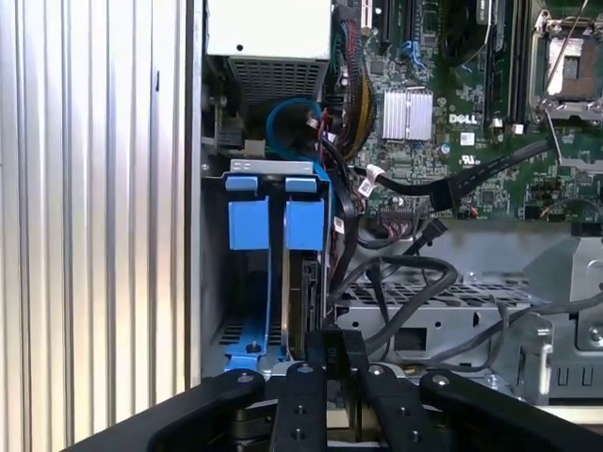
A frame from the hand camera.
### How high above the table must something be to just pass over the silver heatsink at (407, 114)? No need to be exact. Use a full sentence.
Measured up from the table, the highest point of the silver heatsink at (407, 114) is at 3 cm.

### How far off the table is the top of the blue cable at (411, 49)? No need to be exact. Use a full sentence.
Measured up from the table, the highest point of the blue cable at (411, 49) is at 4 cm.

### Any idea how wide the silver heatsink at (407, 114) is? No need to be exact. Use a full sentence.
The breadth of the silver heatsink at (407, 114) is about 4 cm.

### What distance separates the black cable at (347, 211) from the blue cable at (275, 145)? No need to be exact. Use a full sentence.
As the crow flies, the black cable at (347, 211) to the blue cable at (275, 145) is 7 cm.

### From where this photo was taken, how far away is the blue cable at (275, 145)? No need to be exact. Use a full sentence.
The distance between the lens and the blue cable at (275, 145) is 26 cm.

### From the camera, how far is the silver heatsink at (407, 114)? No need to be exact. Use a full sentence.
Relative to the camera, the silver heatsink at (407, 114) sits at a depth of 33 cm.

